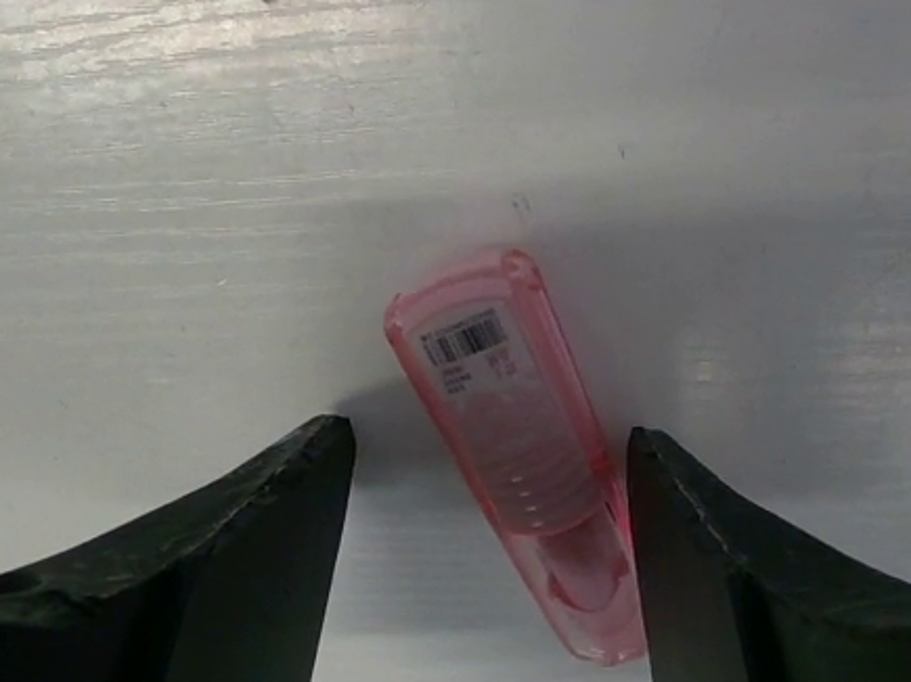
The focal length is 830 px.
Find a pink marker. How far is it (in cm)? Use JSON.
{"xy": [514, 448], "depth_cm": 14.0}
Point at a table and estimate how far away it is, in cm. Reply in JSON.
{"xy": [853, 93], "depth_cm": 12.9}
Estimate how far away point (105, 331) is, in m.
0.145
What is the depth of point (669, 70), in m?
0.128
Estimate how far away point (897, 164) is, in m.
0.133
